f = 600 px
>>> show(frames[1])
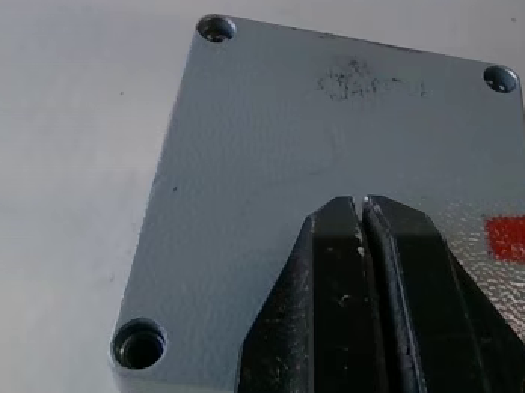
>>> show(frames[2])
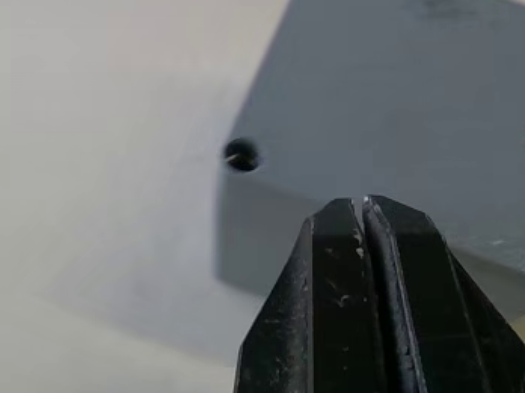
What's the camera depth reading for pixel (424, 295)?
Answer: 0.066 metres
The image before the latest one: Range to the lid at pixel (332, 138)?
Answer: 0.112 metres
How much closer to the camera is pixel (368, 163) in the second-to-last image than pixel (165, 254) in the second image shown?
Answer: 0.048 metres
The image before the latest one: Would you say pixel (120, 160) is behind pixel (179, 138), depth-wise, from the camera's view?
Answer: yes
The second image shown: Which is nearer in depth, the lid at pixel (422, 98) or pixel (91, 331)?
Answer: the lid at pixel (422, 98)
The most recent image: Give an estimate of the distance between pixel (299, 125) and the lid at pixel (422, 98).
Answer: 0.028 metres
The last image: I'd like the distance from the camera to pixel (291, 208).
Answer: 0.117 metres
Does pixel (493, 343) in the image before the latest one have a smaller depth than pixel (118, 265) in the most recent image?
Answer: yes
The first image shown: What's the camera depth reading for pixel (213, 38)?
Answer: 0.124 metres
